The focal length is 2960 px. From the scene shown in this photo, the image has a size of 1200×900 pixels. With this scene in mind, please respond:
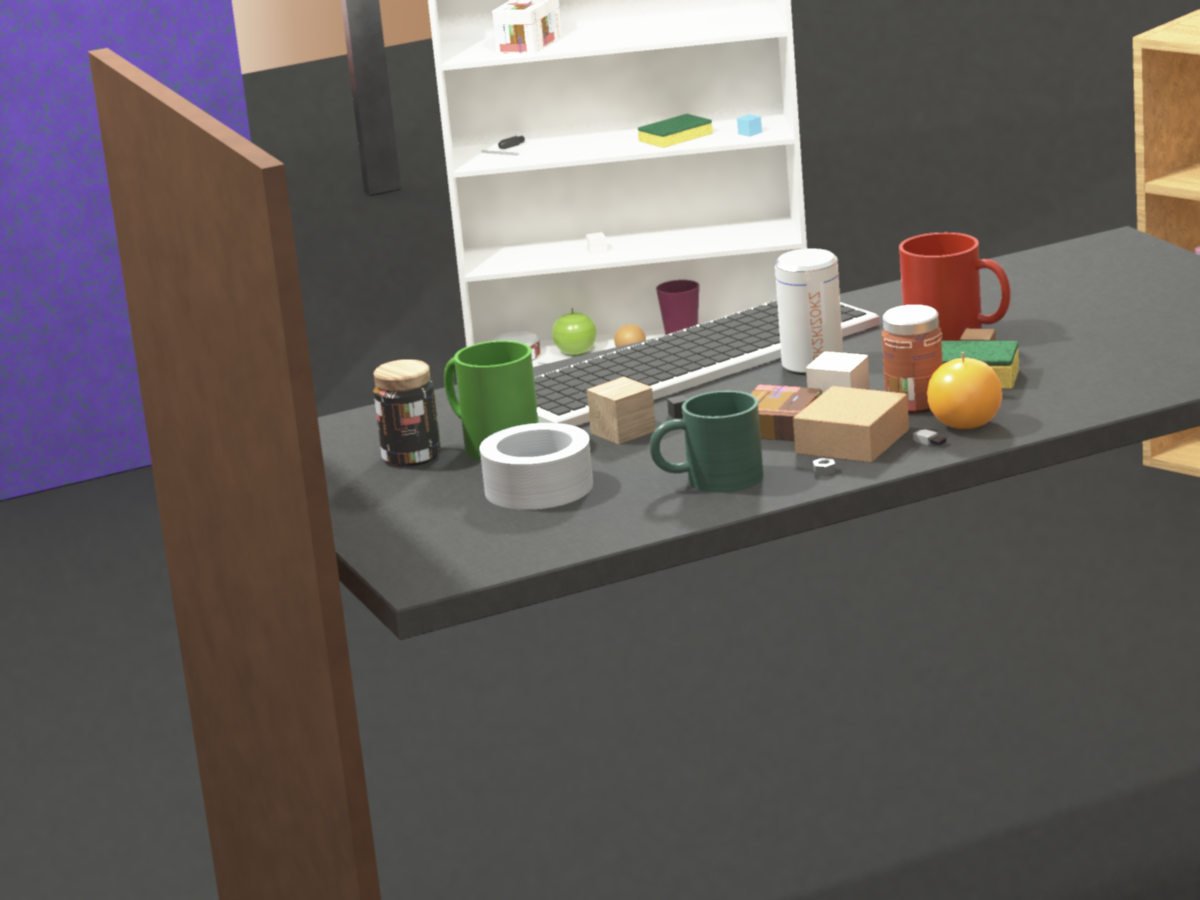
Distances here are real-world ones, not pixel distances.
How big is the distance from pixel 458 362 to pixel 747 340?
0.389m

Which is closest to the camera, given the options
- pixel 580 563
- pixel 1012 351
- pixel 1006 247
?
pixel 580 563

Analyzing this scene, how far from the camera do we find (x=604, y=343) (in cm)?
528.3

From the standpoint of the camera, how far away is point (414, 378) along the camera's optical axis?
9.739 ft

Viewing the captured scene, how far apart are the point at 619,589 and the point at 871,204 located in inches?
73.92

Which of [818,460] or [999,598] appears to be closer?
[818,460]

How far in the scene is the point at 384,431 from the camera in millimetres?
2992

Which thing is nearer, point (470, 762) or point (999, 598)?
point (470, 762)

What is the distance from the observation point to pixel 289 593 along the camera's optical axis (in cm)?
271.3

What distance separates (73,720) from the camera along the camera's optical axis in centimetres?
404.6

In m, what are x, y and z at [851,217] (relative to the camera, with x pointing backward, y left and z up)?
(-5.887, -0.500, 0.463)

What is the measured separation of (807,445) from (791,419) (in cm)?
4.6

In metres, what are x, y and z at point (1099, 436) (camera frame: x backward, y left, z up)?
(-2.943, -0.497, 0.013)

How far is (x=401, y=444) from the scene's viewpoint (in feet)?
9.803

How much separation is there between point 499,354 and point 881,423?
40.5cm

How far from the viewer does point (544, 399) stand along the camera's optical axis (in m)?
3.102

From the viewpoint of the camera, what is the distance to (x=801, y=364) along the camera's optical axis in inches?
123.69
